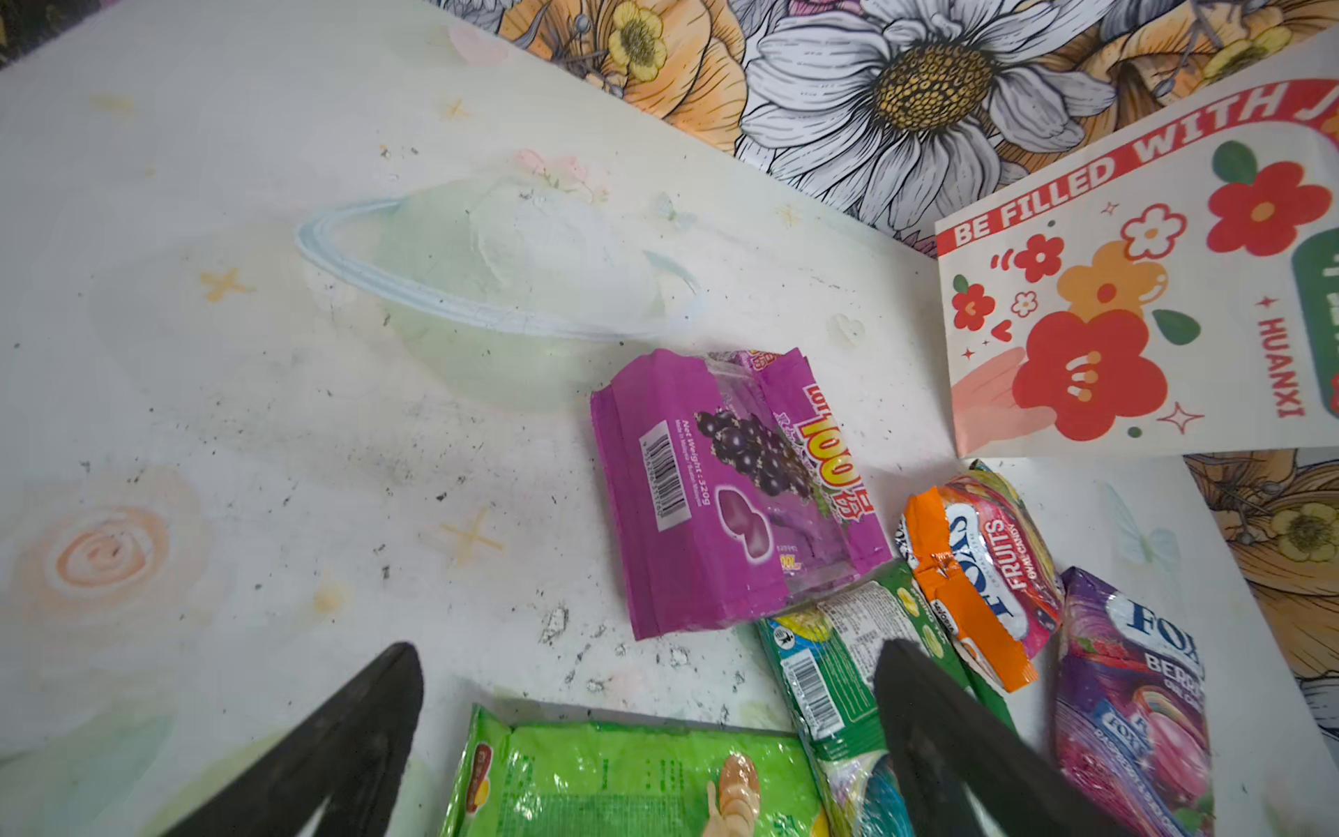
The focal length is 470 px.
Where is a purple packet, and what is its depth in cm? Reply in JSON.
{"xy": [746, 521], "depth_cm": 23.2}
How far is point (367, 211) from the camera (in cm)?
30.7
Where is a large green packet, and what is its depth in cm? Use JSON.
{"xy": [546, 780], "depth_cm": 20.2}
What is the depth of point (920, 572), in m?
0.329
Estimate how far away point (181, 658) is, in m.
0.184
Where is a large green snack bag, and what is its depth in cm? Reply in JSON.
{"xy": [825, 643], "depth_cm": 26.5}
